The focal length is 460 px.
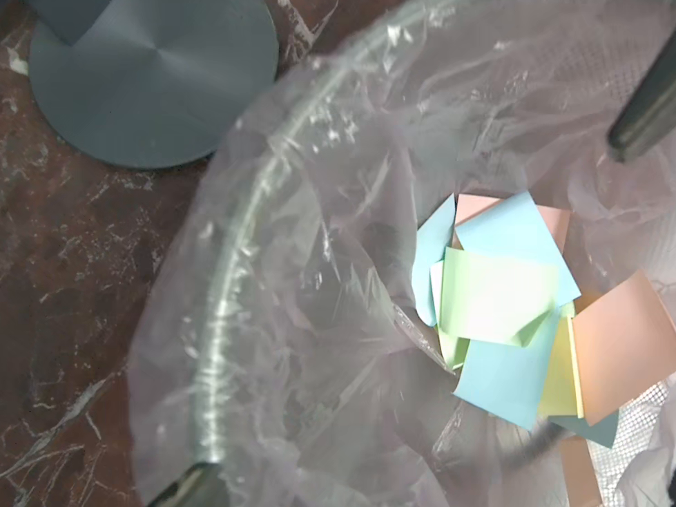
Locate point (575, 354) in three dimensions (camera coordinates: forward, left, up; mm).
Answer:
(248, -137, -55)

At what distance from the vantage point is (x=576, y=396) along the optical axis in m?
0.243

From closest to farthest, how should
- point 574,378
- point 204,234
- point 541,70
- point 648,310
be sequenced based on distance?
point 204,234, point 541,70, point 648,310, point 574,378

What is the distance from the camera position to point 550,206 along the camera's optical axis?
26.0 centimetres

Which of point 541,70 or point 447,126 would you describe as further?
point 447,126

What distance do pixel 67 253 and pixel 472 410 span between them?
0.336 metres

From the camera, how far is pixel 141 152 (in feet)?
1.388

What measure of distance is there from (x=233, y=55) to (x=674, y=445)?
0.426 metres

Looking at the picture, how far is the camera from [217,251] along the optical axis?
0.133 metres

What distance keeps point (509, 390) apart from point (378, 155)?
0.180 m

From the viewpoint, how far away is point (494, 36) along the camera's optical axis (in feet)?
0.474

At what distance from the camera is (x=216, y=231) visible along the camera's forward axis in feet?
0.443

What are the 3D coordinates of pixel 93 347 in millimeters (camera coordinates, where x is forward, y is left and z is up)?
(413, 178, -64)

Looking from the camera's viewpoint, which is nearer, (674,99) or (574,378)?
(674,99)

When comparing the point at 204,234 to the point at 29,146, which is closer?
the point at 204,234

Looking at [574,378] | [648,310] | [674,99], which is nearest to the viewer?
[674,99]

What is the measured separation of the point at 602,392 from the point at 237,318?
0.207m

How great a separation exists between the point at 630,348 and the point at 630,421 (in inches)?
1.94

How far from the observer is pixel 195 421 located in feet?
0.413

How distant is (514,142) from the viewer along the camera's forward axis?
216 millimetres

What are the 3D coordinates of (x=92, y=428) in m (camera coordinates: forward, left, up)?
(0.403, 0.171, -0.118)

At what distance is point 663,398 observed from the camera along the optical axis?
234mm

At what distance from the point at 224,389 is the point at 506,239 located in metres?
0.200
